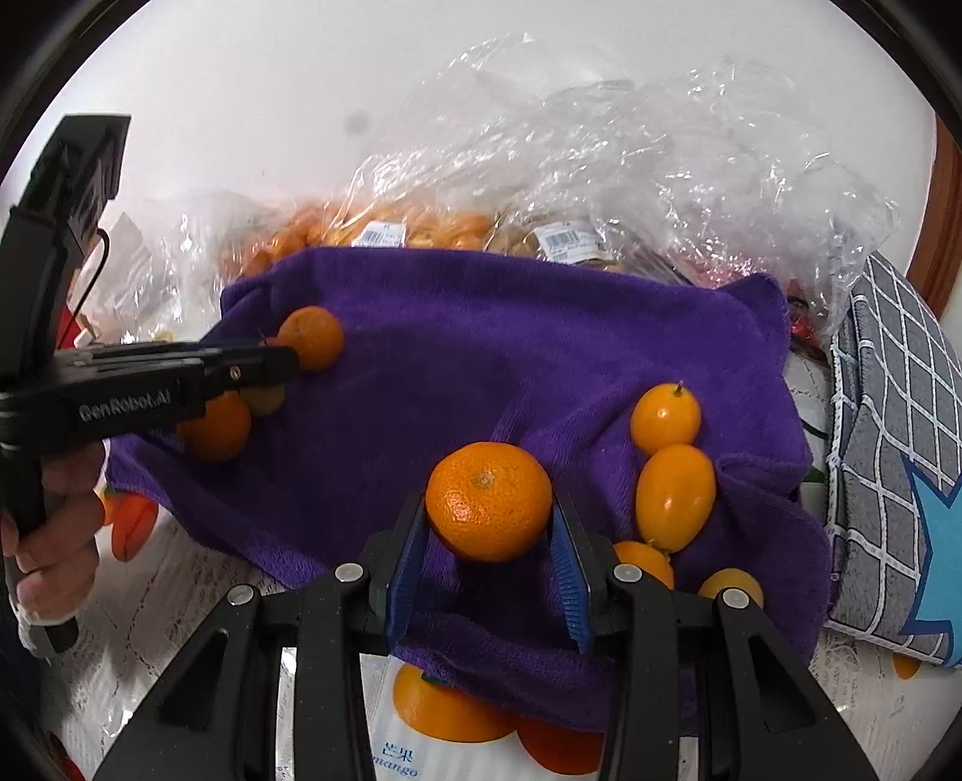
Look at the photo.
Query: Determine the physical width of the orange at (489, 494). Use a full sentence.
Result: The estimated width of the orange at (489, 494) is 3.8 centimetres.
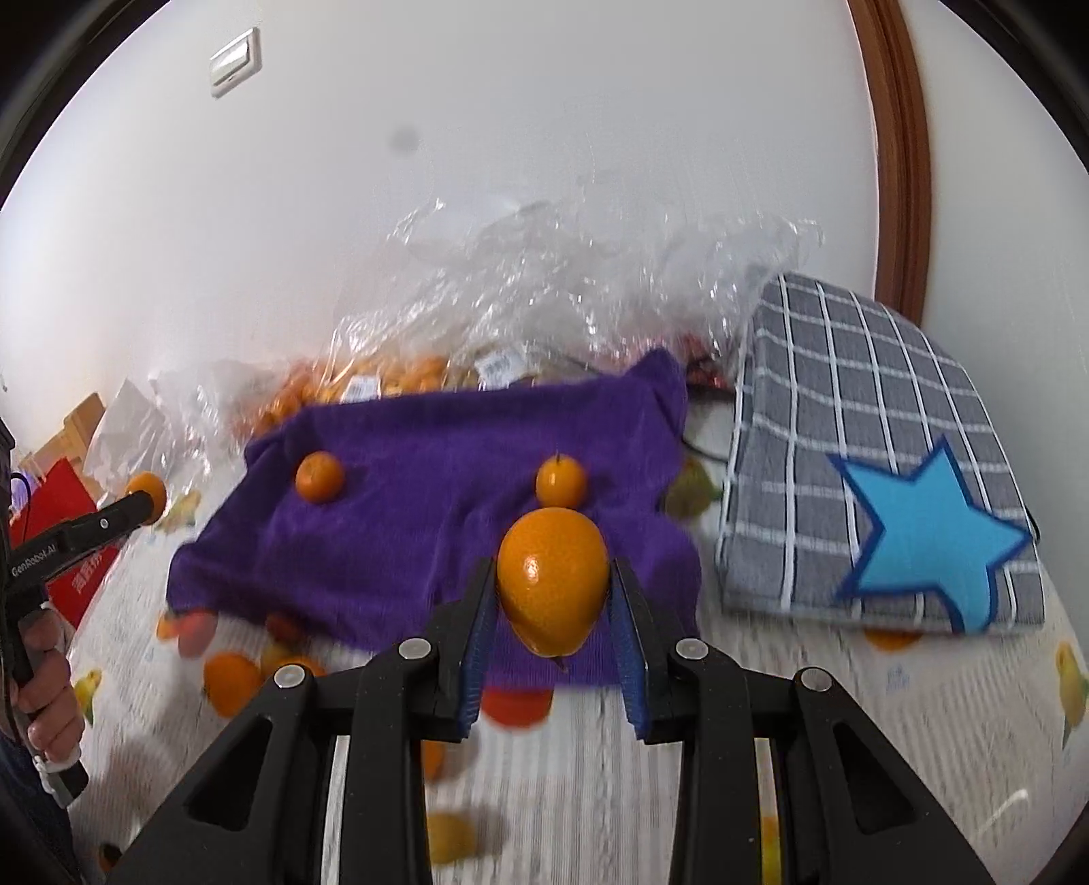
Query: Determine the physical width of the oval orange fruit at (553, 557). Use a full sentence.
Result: The estimated width of the oval orange fruit at (553, 557) is 2.9 centimetres.
